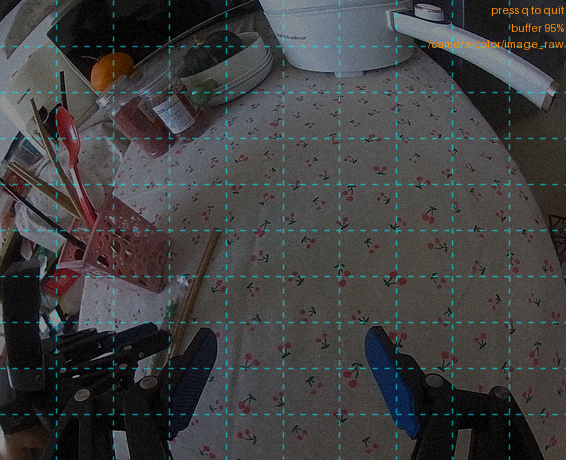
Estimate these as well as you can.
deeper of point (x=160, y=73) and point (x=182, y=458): point (x=160, y=73)
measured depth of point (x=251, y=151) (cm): 29
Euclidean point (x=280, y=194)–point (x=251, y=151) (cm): 8
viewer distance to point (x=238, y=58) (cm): 30
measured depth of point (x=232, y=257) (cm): 23
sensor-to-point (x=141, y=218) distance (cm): 23
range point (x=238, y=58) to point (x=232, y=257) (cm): 29
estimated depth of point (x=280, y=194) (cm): 25
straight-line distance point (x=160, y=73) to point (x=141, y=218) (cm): 20
